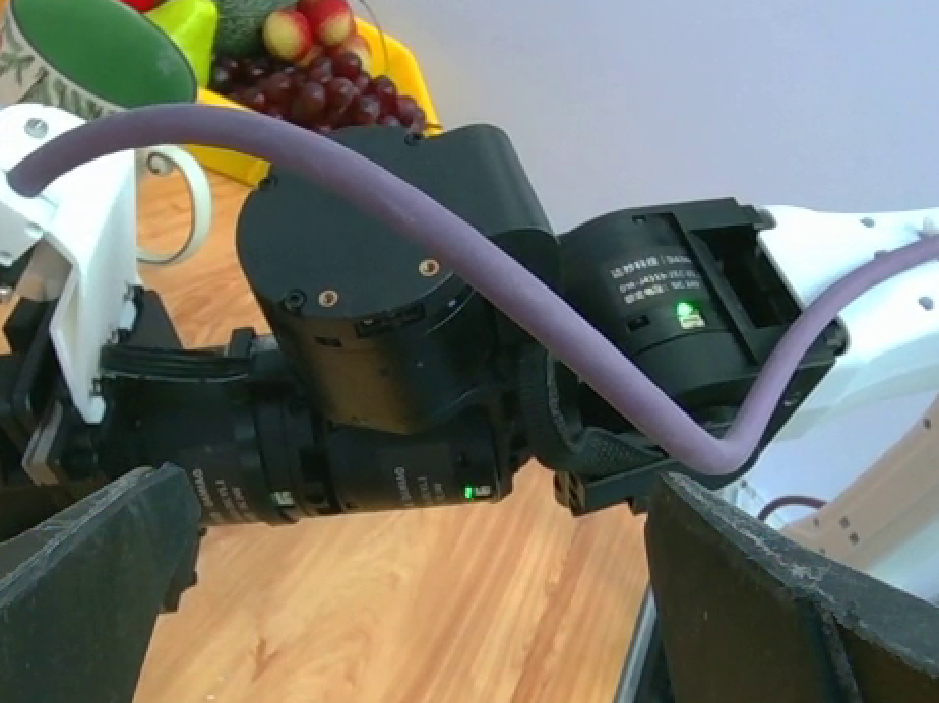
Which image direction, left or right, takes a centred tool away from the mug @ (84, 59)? right
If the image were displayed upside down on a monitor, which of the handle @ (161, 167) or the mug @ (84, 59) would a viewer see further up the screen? the handle
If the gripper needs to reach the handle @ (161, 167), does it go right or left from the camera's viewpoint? left
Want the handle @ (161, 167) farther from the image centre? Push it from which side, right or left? right
